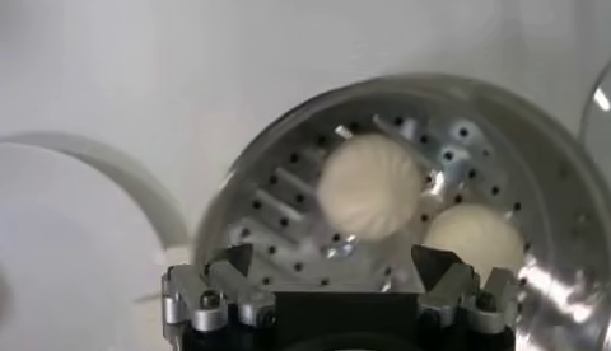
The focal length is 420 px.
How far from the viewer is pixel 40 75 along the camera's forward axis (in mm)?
429

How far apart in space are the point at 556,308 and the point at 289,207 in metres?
0.229

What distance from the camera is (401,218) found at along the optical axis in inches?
11.56

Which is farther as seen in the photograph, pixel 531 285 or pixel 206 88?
pixel 206 88

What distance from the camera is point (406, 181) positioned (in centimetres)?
29.6

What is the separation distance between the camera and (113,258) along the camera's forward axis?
44.7 cm

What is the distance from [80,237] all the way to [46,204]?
48 millimetres

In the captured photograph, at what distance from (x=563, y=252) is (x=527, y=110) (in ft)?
0.471

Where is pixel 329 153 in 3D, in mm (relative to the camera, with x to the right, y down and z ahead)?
(18, -17, 320)

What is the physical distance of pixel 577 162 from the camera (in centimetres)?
27.3

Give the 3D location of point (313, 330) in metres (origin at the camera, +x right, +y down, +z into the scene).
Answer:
(0.003, 0.054, 0.149)

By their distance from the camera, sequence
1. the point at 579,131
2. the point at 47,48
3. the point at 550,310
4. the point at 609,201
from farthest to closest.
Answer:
the point at 579,131, the point at 47,48, the point at 550,310, the point at 609,201

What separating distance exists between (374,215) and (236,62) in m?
0.256

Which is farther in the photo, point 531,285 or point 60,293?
point 60,293

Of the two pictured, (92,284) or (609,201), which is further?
(92,284)

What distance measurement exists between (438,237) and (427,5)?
29.5 cm

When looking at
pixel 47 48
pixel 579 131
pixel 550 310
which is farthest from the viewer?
pixel 579 131

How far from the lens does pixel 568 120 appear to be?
51.6cm

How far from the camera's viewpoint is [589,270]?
1.009 ft

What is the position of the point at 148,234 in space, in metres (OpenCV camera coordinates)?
(-0.161, 0.060, 0.437)

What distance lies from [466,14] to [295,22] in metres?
0.203

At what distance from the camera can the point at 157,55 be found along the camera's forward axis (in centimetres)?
44.2

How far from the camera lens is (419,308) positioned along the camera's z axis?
0.155 metres
